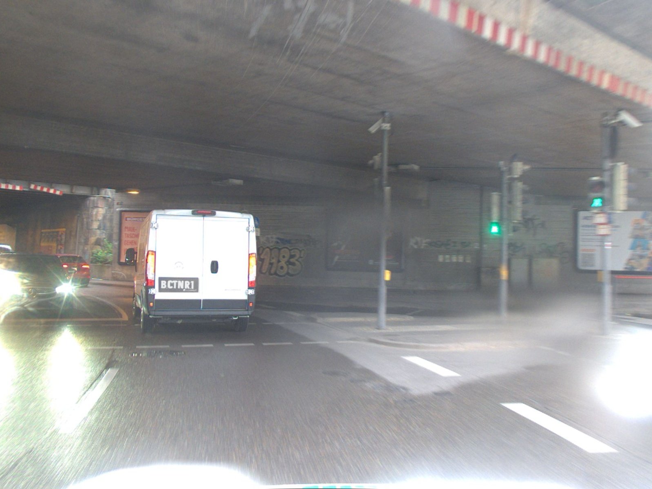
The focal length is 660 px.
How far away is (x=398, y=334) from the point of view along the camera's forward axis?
11672mm

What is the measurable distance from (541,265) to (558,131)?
15.9 meters

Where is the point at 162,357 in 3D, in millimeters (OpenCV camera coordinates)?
(-2283, 1503, 9164)

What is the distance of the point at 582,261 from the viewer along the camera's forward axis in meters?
29.9

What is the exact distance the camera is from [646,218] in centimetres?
2933

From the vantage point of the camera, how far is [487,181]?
25.9 metres

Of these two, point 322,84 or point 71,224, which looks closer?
point 322,84

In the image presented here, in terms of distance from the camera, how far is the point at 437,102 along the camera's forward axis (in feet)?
41.2

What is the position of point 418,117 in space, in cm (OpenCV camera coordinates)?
(198, -260, 1407)

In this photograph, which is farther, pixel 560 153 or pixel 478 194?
pixel 478 194

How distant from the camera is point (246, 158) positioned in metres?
24.6

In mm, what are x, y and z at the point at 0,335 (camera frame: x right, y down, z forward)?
(-5813, 1544, 11703)

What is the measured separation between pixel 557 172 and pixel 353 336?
1314 centimetres

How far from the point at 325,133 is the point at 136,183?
15.2 metres

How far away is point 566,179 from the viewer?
2400 centimetres

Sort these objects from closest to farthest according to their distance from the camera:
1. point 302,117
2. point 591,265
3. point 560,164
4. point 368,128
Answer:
point 302,117
point 368,128
point 560,164
point 591,265

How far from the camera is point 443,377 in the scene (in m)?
7.85

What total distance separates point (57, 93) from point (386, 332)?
7.94 m

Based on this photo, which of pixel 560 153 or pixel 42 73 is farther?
pixel 560 153

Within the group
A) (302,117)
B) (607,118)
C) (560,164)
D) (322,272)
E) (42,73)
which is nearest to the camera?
(42,73)

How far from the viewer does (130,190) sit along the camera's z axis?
102 ft

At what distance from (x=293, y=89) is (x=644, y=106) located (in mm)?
6497

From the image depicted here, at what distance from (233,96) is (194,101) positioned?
40.8 inches
